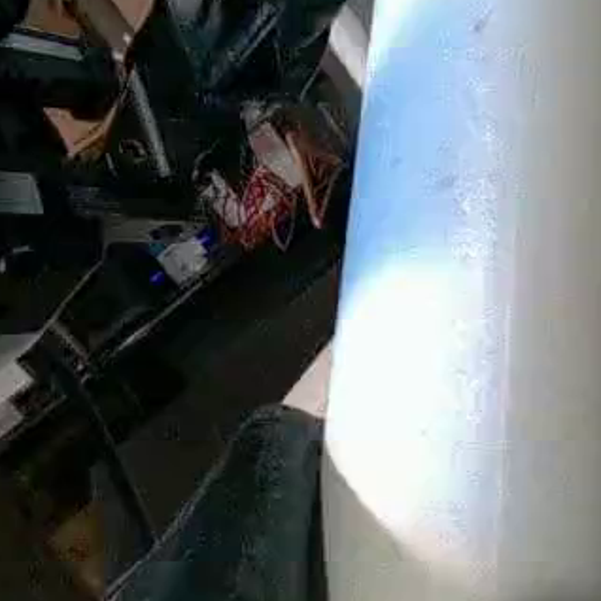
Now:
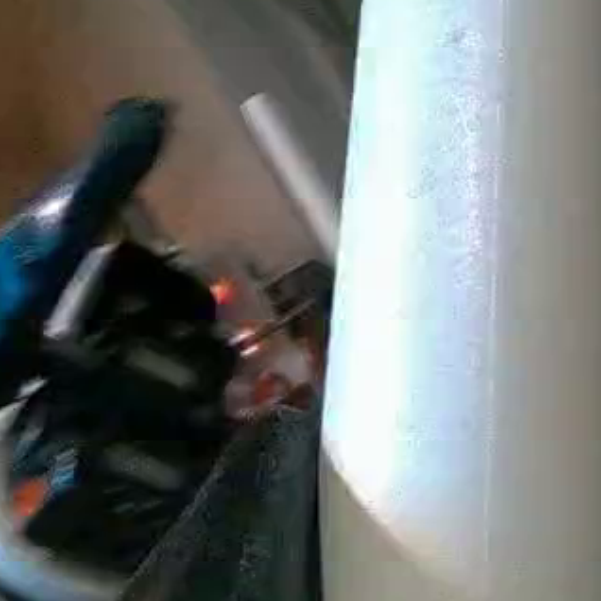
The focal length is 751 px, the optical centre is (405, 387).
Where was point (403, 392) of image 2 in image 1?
moved
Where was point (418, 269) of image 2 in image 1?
moved
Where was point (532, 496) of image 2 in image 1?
moved
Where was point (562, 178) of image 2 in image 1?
moved
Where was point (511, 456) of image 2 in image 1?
moved
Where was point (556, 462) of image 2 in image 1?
moved
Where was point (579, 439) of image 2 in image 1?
moved
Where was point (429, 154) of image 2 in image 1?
moved
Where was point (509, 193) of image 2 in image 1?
moved
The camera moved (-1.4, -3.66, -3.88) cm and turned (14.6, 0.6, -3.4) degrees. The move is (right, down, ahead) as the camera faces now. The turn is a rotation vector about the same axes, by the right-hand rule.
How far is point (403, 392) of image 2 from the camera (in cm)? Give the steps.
Same point in image 1: it moved, so can't triangulate
Depth by eye ≈ 8.3 cm
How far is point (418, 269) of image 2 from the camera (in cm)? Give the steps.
Same point in image 1: it moved, so can't triangulate
Depth by eye ≈ 8.6 cm
